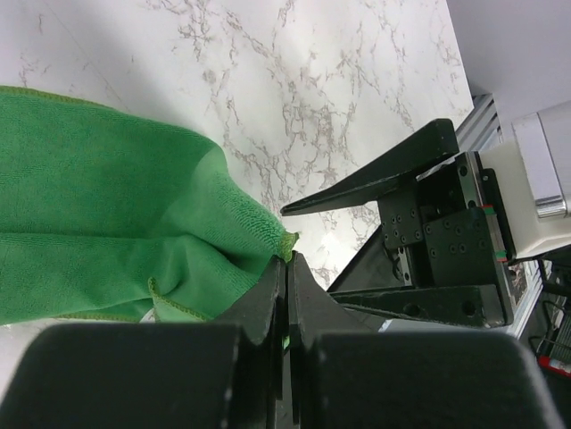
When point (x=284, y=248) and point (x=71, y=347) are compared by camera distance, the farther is point (x=284, y=248).
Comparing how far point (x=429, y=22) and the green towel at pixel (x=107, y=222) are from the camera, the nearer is the green towel at pixel (x=107, y=222).
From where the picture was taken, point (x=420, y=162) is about 197 mm away.
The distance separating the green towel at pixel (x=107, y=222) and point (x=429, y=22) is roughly 528 mm.
